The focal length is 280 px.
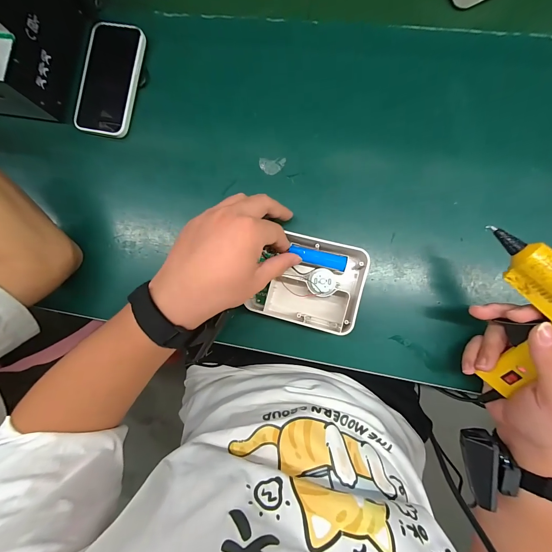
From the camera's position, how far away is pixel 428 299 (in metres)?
0.337

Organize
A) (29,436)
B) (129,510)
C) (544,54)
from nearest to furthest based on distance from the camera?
1. (129,510)
2. (29,436)
3. (544,54)

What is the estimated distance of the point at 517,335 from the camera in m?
0.268

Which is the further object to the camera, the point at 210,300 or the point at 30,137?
the point at 30,137

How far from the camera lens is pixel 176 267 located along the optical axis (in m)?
0.250

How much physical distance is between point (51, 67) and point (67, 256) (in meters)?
0.252

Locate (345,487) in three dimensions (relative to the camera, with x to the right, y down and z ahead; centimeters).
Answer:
(7.6, 23.1, 30.4)

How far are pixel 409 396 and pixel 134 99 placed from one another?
24.77 inches

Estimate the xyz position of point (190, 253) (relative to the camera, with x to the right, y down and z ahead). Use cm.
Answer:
(-7.6, -2.0, 24.8)

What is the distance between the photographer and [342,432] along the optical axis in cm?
34.9

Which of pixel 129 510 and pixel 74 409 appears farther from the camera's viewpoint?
pixel 74 409

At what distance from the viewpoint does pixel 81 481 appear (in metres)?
0.243

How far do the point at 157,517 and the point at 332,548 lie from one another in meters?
0.145

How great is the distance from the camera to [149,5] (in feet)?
1.310

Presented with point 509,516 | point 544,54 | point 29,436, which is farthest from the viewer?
point 544,54

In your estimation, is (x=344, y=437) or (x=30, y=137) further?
(x=30, y=137)

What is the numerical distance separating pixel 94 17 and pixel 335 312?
1.783 feet

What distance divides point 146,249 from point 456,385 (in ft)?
1.381

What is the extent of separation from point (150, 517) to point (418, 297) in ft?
1.121

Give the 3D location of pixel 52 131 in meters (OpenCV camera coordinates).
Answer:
(-0.316, -0.205, 0.393)

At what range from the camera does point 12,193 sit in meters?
0.306

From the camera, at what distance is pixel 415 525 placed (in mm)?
257

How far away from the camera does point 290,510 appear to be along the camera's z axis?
0.247 metres
